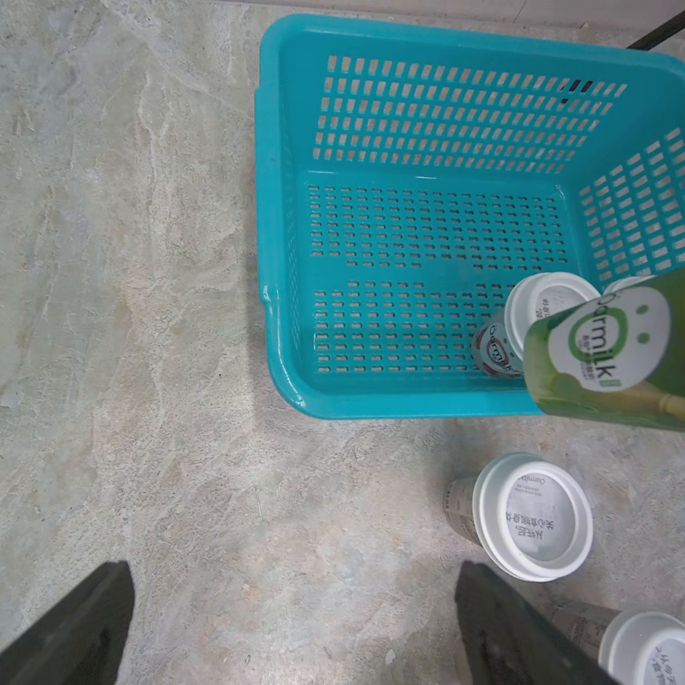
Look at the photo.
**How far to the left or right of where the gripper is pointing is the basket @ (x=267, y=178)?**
Probably 18 mm left.

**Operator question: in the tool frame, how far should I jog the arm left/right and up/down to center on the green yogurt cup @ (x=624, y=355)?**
The sideways and vertical offset from the gripper's axis to the green yogurt cup @ (x=624, y=355) is 124 mm right and 23 mm up.

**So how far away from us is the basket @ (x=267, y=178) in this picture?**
Estimated at 232 mm.

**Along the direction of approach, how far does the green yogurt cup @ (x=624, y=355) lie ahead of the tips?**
The green yogurt cup @ (x=624, y=355) is 68 mm ahead.

